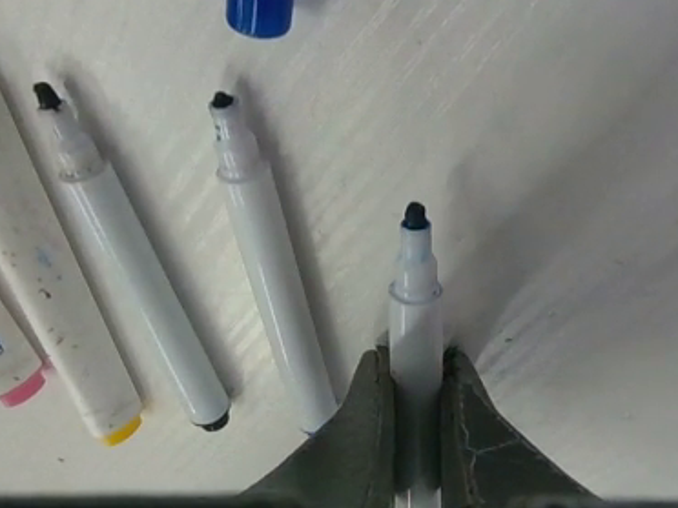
dist the point at (418, 81) to the point at (511, 306) (millimeters) = 49
camera range to the point at (144, 337) (millimeters) = 165
distance from camera to the point at (558, 22) (millimeters) = 96
estimated depth of the point at (418, 81) (millimeters) = 107
the point at (79, 341)/the point at (511, 306) farther from lens = point at (79, 341)
depth at the point at (369, 252) (millimeters) = 132
the point at (443, 421) depth value (millimeters) = 118
